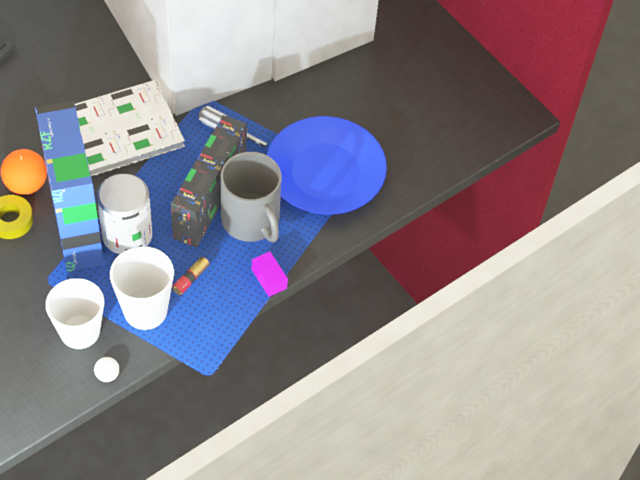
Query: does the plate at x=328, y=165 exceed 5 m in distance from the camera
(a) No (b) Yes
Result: (a)
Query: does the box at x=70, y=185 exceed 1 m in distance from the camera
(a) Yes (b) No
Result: (a)
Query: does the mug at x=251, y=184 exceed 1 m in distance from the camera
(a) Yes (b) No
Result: (a)
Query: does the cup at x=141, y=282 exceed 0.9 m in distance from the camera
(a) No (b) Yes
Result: (b)
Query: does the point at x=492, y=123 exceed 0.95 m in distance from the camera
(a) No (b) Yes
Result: (b)
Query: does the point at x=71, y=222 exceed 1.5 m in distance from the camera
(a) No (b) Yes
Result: (b)
